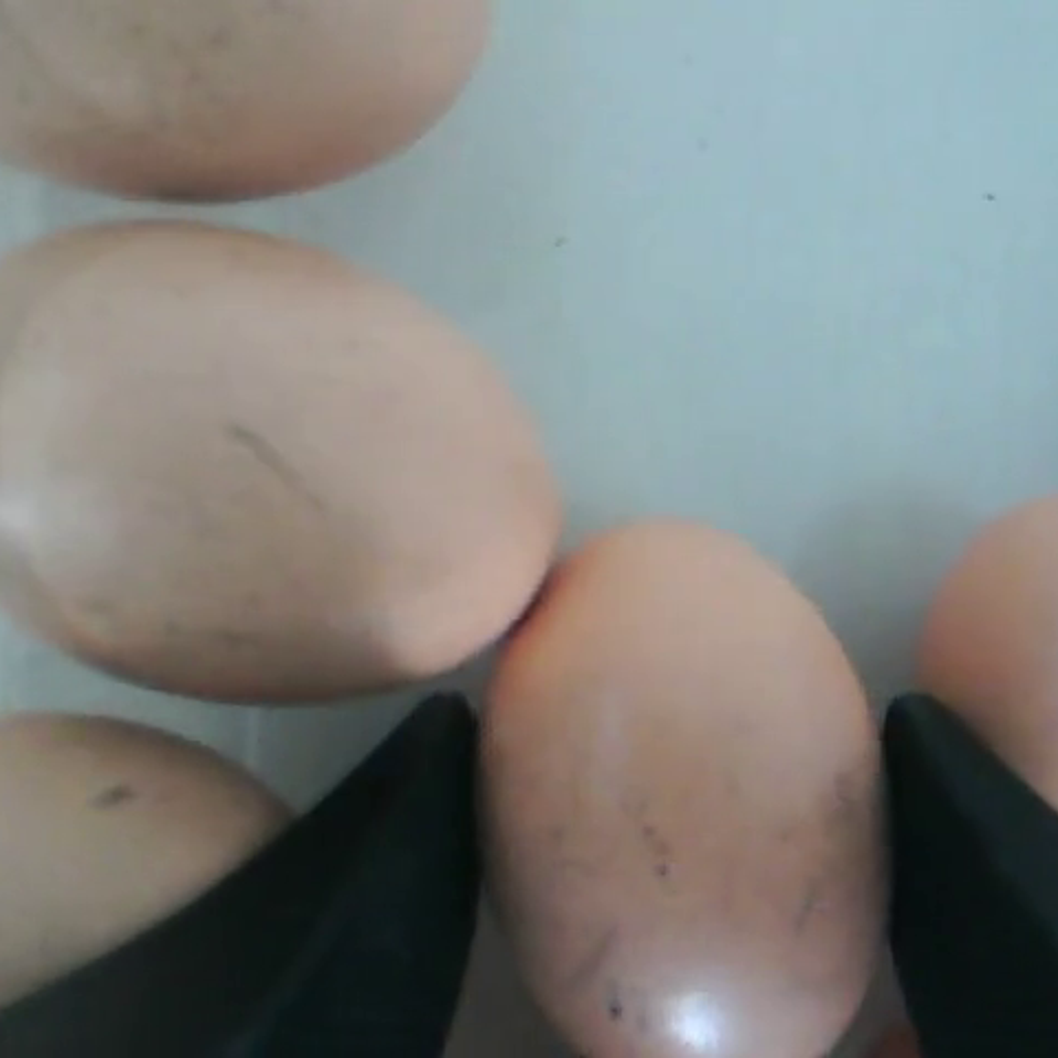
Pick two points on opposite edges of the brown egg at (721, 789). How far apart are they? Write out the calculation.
Actual span ≈ 3.8 cm
Edge pixels: (483, 789), (880, 789)
Span in pixels = 880 - 483 = 397 px
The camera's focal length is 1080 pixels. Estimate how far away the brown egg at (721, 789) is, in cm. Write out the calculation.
Distance from the camera = focal length · actual span / span in pixels = 1080 · 3.8 / 397 = 10.3 cm
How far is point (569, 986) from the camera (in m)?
0.10
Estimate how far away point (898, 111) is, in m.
0.15
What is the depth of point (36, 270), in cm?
8.9
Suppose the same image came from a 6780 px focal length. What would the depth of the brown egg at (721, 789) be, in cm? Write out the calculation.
Distance from the camera = focal length · actual span / span in pixels = 6780 · 3.8 / 397 = 64.9 cm
